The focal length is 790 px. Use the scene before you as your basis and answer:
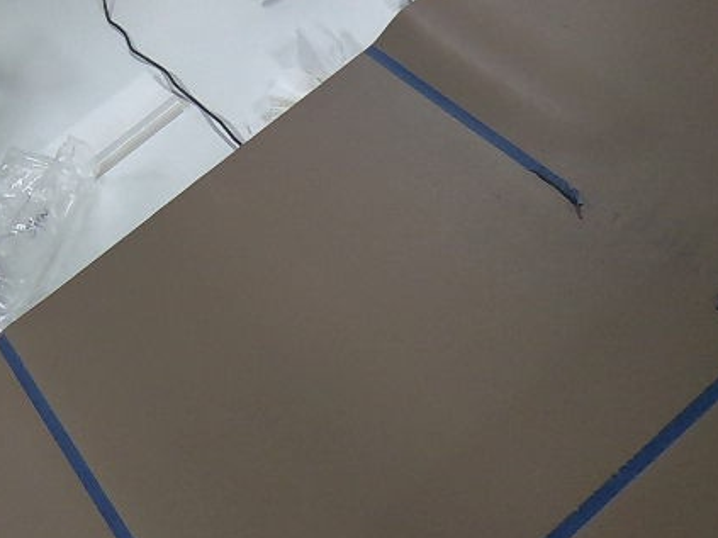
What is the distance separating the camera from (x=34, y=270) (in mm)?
784

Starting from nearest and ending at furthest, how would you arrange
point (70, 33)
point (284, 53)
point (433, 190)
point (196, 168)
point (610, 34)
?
point (433, 190), point (610, 34), point (196, 168), point (284, 53), point (70, 33)

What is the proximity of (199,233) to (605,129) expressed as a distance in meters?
0.328

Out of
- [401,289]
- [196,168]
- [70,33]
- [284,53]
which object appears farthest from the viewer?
[70,33]

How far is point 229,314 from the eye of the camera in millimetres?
600

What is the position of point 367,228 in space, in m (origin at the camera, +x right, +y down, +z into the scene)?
(0.006, -0.031, 0.618)

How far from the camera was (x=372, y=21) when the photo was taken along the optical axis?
0.886m

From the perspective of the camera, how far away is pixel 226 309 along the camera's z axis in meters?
0.603

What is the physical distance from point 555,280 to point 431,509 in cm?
18.4

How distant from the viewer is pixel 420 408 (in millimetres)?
537

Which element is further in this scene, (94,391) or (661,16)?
(661,16)

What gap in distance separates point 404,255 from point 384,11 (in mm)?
399

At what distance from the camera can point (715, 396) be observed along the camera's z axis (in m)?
0.508

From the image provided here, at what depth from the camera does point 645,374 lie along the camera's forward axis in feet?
1.715

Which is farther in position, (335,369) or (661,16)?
(661,16)

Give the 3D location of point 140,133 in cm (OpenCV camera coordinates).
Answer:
(-24.2, -15.0, 86.6)

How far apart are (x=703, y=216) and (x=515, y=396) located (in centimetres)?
18.8

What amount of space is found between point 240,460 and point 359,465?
0.084m

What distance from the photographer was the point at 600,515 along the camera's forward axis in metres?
0.483

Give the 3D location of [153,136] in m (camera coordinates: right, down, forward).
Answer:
(-0.225, -0.145, 0.861)

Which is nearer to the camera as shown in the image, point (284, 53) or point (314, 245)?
point (314, 245)

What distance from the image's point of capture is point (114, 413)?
1.885ft

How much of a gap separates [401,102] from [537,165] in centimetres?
13.0
